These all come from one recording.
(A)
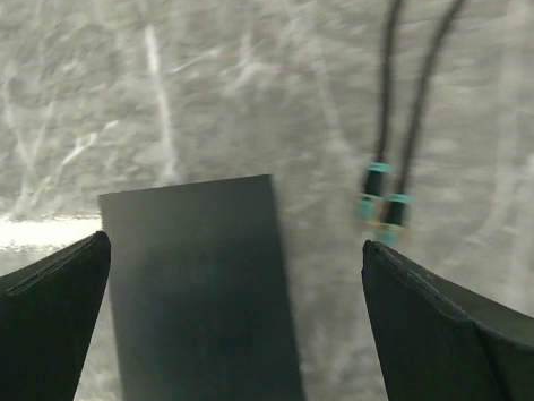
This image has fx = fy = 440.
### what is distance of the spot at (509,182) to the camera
32.1 cm

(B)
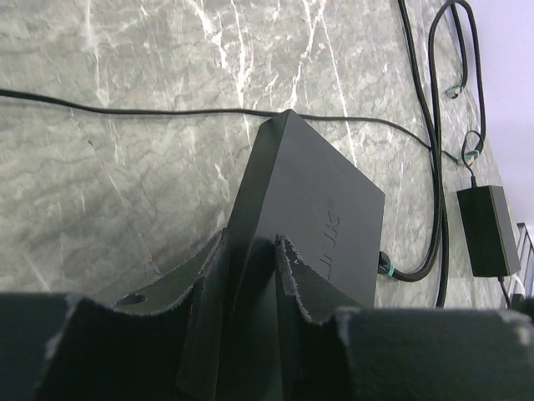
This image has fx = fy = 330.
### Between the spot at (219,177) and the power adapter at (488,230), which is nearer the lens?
the spot at (219,177)

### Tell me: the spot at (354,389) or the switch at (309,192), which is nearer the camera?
the spot at (354,389)

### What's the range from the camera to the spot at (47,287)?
11.2 cm

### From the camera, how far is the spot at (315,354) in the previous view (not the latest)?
28.1 cm

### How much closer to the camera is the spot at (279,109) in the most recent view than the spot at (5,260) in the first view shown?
4.2 cm

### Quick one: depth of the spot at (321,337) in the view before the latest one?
28.3 cm

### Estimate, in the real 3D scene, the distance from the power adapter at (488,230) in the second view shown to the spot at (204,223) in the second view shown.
35.6 cm

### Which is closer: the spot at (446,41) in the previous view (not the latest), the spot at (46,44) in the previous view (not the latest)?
the spot at (46,44) in the previous view (not the latest)

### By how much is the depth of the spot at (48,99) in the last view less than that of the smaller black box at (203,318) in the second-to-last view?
12.3 cm

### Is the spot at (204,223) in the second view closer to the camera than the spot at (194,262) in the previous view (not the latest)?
yes

